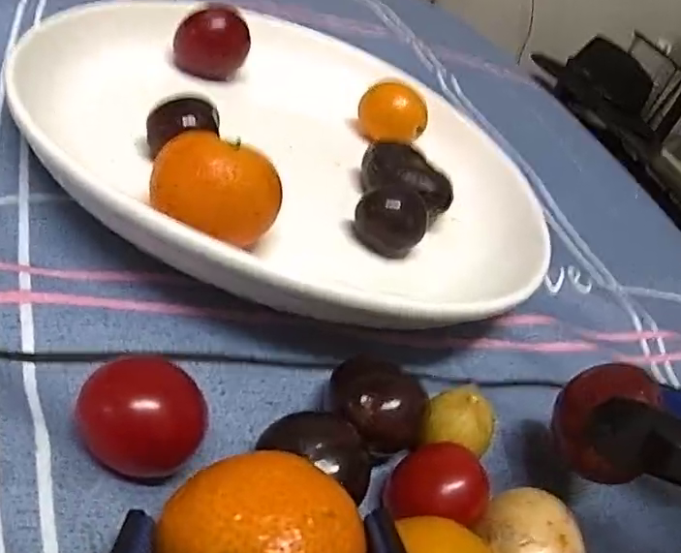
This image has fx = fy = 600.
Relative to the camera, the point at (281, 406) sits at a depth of 0.176 metres.
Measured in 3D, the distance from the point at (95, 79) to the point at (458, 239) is 0.190 metres.
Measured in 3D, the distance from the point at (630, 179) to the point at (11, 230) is 0.540 metres.
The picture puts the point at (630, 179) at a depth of 0.537 metres.
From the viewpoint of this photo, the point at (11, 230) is 0.183 metres away.
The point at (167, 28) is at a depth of 0.307 metres.
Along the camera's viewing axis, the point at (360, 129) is 0.335 metres out.
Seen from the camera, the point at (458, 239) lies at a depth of 0.287 metres.
